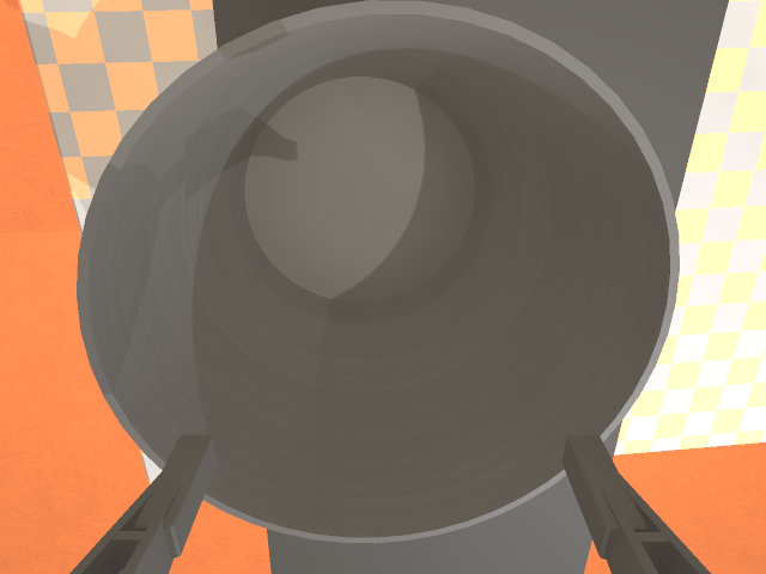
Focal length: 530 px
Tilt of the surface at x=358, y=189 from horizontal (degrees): 0
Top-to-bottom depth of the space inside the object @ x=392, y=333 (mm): 144
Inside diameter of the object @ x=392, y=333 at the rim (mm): 165
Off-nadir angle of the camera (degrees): 25
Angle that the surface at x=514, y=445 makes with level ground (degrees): 89
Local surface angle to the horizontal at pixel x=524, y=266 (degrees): 80
